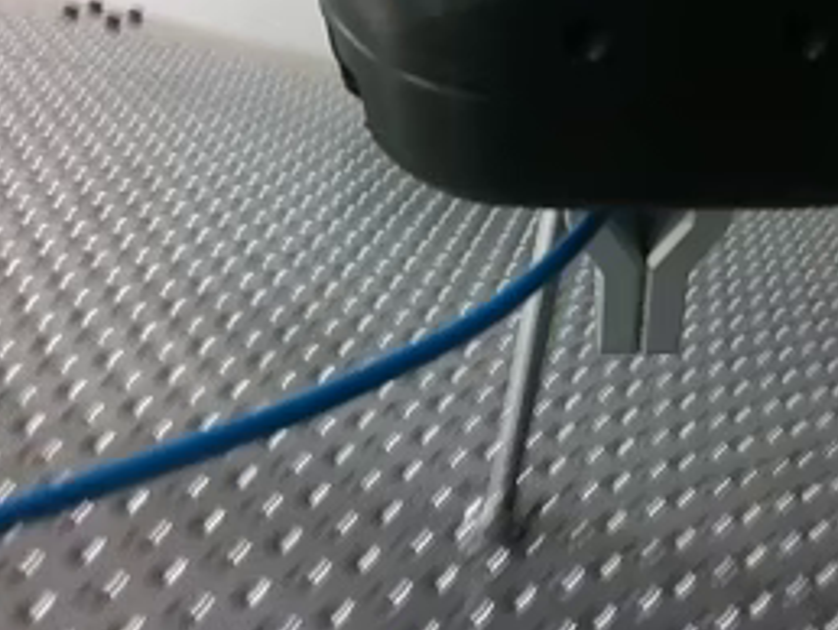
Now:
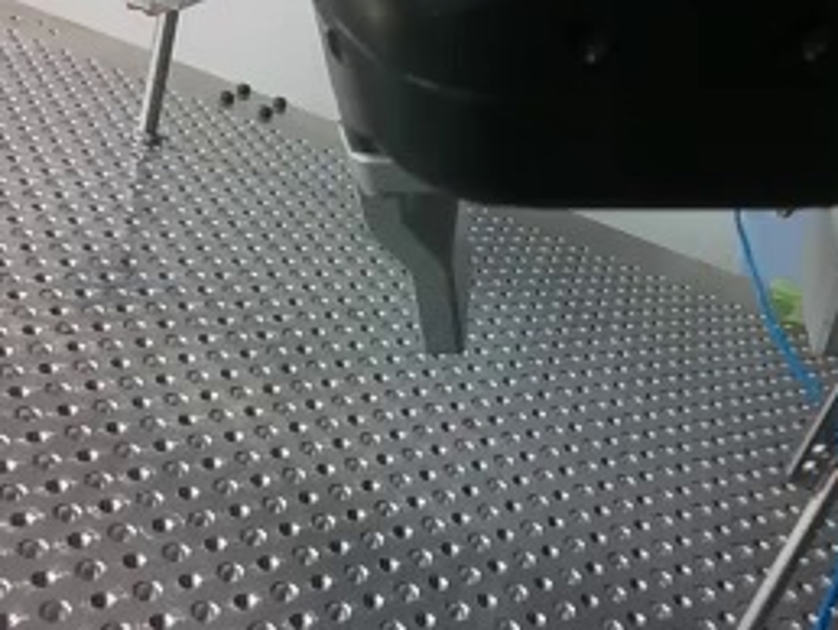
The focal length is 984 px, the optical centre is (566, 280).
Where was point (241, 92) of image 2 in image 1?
[92, 10]
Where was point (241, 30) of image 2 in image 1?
[172, 2]
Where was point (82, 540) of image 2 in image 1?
out of view
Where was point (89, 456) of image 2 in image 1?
out of view
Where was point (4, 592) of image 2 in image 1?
out of view
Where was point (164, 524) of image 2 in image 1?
out of view
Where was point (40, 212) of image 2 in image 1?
out of view
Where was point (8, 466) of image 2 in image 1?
out of view
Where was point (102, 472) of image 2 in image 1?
out of view
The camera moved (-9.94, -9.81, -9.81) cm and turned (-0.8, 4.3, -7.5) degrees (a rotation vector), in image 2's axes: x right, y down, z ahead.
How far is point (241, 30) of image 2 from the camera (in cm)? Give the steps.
Match in image 1: (172, 2)
Lens distortion: small
With the camera's turn undone = (172, 2) rotated by (0.8, -4.3, 7.5) degrees = (124, -78)
Disparity in x = 124 − 241 = -117 px
Pixels from centre = 124 − 566 = -442 px
Depth = (focal length × move right − pixels from centre × move ahead) ÷ disparity = (984 × (-9.94) − (-442) × (-9.81)) ÷ (-117) = (-9780.96 − 4336.02) ÷ (-117) = -14116.98 ÷ (-117) = 120.7 cm
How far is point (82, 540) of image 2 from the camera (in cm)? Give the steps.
Match in image 1: out of view, so can't triangulate
Estimated depth ≈ 33.9 cm
